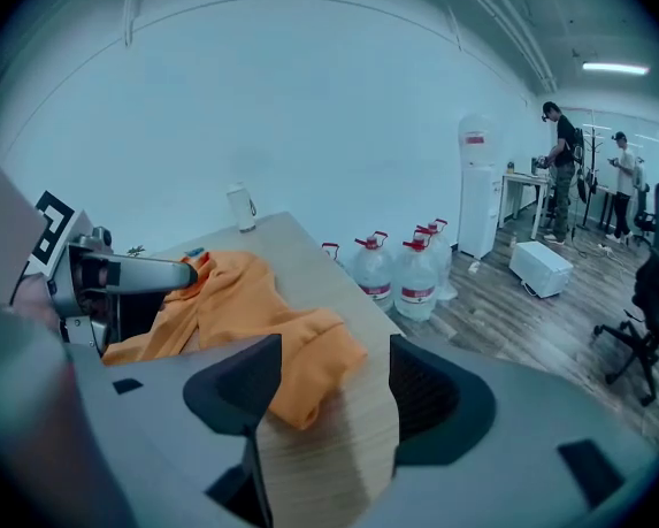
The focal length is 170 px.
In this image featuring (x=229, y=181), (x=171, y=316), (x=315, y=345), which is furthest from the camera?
(x=229, y=181)

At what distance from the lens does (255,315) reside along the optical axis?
0.207 metres

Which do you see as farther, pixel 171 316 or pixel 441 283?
pixel 441 283

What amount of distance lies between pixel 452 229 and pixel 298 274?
5.767 feet

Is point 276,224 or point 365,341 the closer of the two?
point 365,341

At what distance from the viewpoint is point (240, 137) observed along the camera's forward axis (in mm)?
670

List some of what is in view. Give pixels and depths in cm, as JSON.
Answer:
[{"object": "cuff", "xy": [313, 366], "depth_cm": 13.8}]

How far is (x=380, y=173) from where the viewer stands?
3.298 ft

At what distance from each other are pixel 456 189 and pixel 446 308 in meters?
1.089

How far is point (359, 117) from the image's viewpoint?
2.673ft

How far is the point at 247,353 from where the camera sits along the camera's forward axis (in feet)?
0.217

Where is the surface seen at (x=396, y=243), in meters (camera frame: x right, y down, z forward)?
(0.511, -0.155, 1.274)

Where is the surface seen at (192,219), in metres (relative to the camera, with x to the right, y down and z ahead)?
(-0.707, -0.221, 0.742)

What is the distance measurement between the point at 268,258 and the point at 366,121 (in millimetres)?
1013

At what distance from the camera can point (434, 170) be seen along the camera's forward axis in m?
1.146

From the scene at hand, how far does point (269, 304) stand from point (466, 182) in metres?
1.867

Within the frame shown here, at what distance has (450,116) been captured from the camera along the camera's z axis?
993mm

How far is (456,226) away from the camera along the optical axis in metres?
1.481
